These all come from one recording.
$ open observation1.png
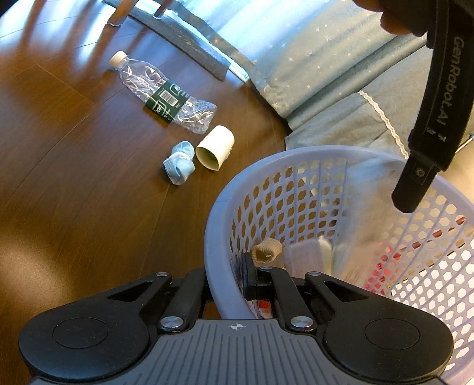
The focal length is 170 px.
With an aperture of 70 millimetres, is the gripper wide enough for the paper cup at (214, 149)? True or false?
true
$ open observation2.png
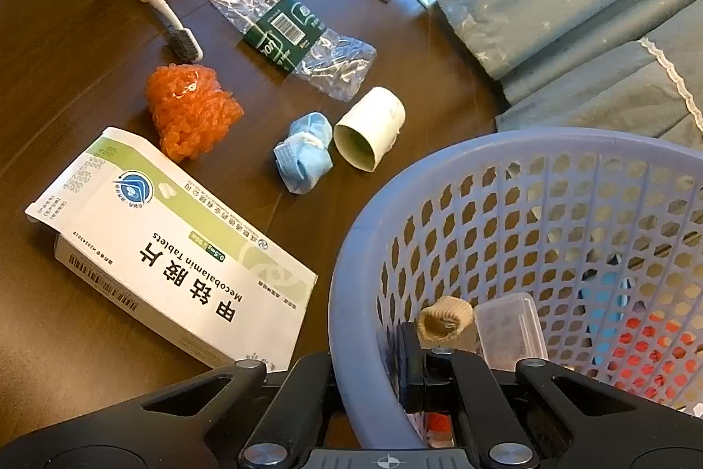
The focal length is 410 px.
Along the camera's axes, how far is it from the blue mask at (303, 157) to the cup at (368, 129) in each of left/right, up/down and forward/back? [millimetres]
right 51 millimetres / up 41 millimetres / forward 66 millimetres
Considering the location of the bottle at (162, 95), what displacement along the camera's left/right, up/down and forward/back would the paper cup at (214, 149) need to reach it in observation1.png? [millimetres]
left 114 millimetres / up 121 millimetres / forward 1 millimetre
